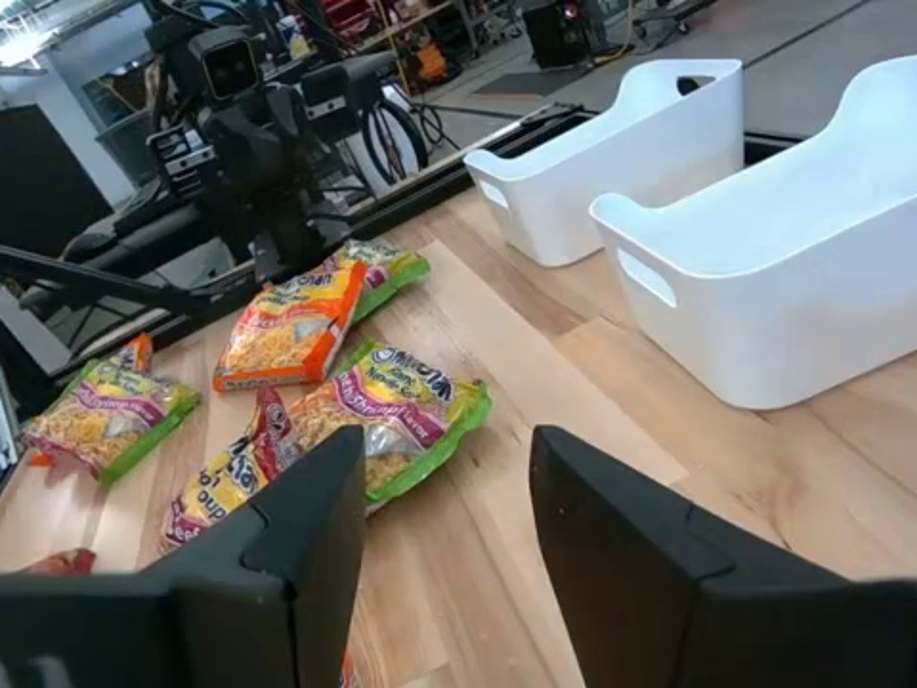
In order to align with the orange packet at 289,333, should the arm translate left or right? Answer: left
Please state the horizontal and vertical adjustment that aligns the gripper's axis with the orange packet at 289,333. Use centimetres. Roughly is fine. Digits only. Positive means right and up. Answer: -10, -12
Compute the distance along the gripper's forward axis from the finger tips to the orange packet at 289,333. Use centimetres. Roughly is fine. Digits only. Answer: 41
